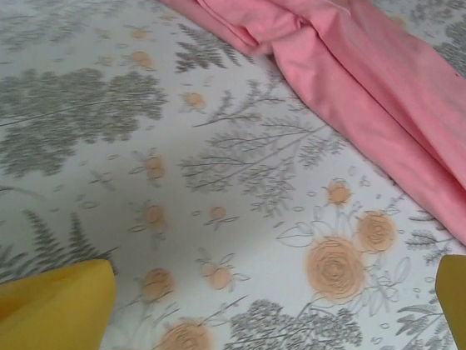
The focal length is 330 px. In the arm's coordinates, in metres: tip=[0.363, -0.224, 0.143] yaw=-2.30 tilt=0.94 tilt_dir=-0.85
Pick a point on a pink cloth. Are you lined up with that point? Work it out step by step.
Pink cloth: pixel (458, 152)
Spot straight below the gripper: (242, 299)
Gap right in the image ~ 0.166 m
Gap up in the image ~ 0.105 m
Image right, in the arm's axes = (cos(yaw), sin(yaw)) = (cos(-2.30), sin(-2.30)) = (-0.666, -0.746)
Image up, in the arm's axes = (-sin(yaw), cos(yaw)) = (0.746, -0.666)
Move = gap right * image right + gap up * image up = 0.166 * (-0.666, -0.746) + 0.105 * (0.746, -0.666) = (-0.032, -0.194) m
Goal = tip + move = (0.363, -0.224) + (-0.032, -0.194) = (0.331, -0.418) m
Length of the move = sqrt((-0.032)**2 + (-0.194)**2) = 0.197 m
Lined up (within 0.02 m)? 0.197 >= 0.02, so no
